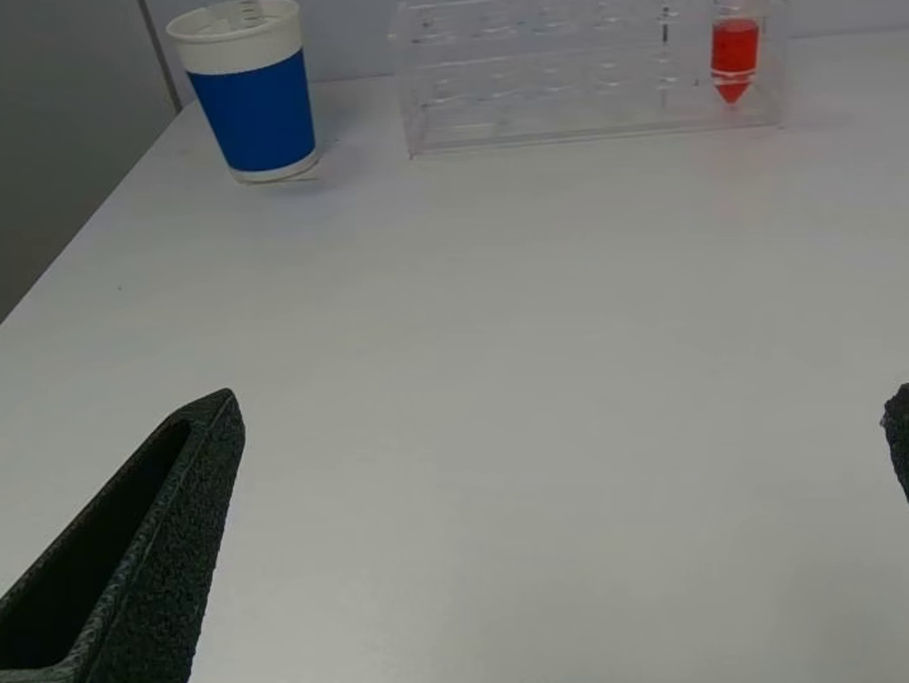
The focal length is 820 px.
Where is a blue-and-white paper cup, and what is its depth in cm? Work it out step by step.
Pixel: (255, 86)
Endpoints: (200, 100), (308, 84)
Apparent size = sqrt((308 - 200)^2 + (100 - 84)^2) = 109 px
Actual size: about 6.4 cm
Distance = focal length * actual size / apparent size = 820 * 6.4 / 109 = 48.1 cm
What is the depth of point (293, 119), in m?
0.500
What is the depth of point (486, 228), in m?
0.444
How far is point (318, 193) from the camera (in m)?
0.502
